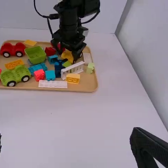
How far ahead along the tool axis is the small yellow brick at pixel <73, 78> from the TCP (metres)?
0.367m

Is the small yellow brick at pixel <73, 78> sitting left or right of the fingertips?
right

